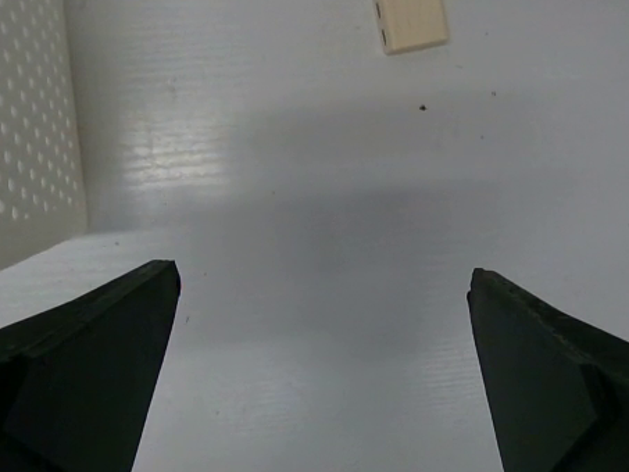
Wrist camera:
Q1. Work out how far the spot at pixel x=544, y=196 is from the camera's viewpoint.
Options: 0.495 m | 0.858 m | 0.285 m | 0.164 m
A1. 0.285 m

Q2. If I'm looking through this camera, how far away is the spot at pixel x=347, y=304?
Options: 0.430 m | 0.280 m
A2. 0.280 m

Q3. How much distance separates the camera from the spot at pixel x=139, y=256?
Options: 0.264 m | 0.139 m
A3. 0.264 m

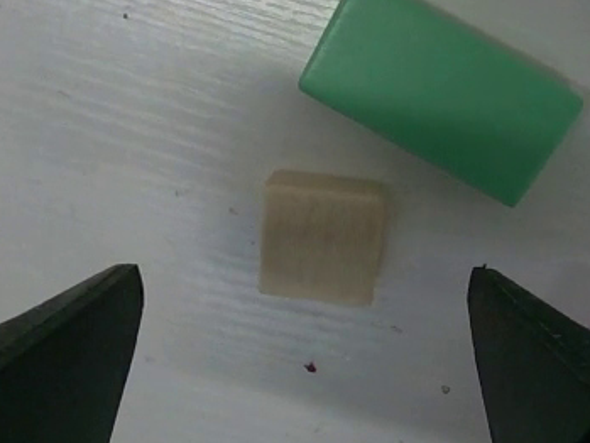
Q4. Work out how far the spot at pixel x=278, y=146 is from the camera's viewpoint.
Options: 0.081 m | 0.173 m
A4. 0.173 m

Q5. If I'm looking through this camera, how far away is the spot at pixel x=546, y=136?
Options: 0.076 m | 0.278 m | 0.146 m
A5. 0.146 m

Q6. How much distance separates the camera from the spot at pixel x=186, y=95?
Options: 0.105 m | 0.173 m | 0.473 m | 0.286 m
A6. 0.173 m

